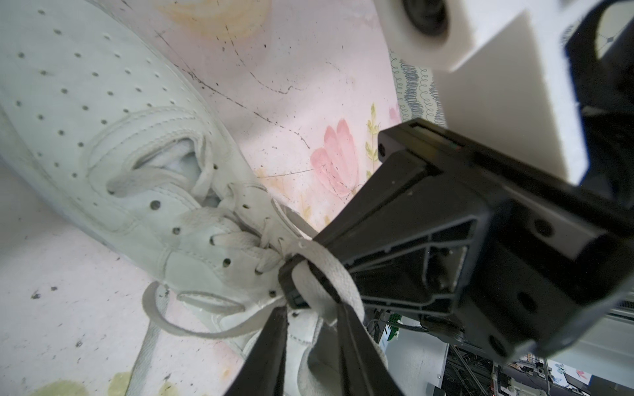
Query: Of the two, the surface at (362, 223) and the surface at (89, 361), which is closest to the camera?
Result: The surface at (362, 223).
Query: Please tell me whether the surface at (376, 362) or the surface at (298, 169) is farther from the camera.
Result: The surface at (298, 169).
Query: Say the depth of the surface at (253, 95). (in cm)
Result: 21.3 centimeters.
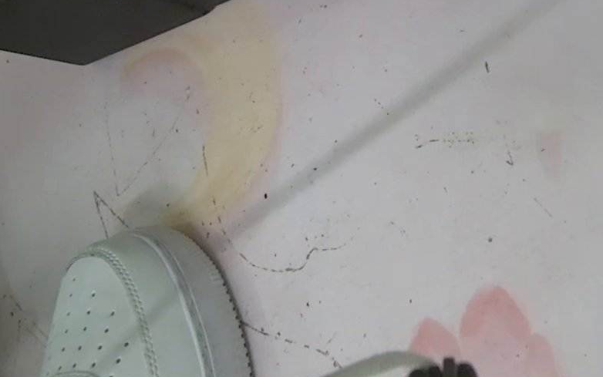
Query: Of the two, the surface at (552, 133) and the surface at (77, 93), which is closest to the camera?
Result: The surface at (552, 133).
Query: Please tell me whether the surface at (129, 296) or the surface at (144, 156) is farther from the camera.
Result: The surface at (144, 156).
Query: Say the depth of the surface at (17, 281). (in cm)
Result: 46.3 centimeters.
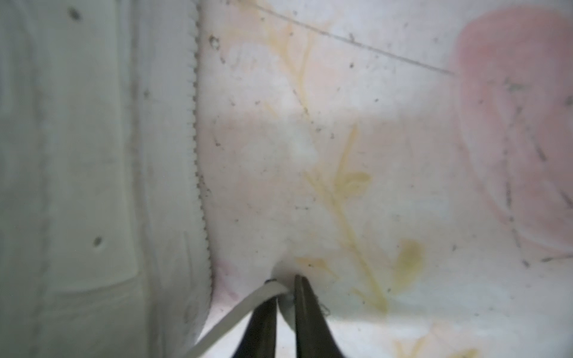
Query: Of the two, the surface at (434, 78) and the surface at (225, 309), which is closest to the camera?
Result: The surface at (434, 78).
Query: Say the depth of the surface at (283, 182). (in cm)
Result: 8.6 centimeters.
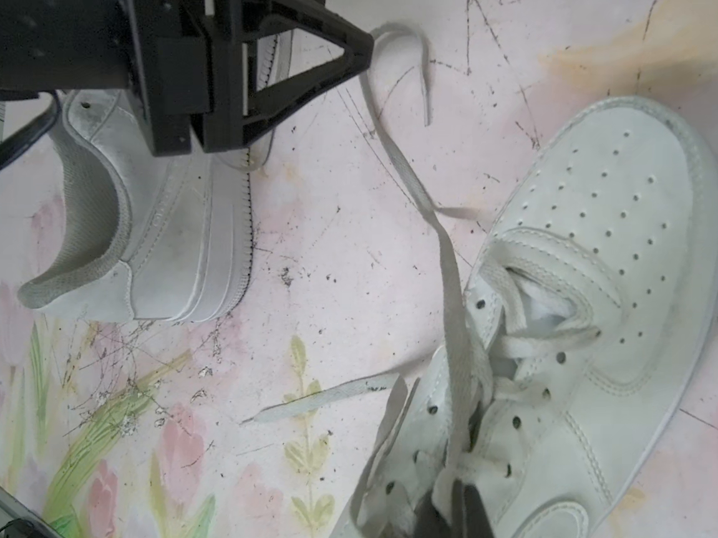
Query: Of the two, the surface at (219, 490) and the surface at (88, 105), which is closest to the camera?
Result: The surface at (88, 105).
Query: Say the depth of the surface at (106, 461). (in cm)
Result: 44.7 centimeters.
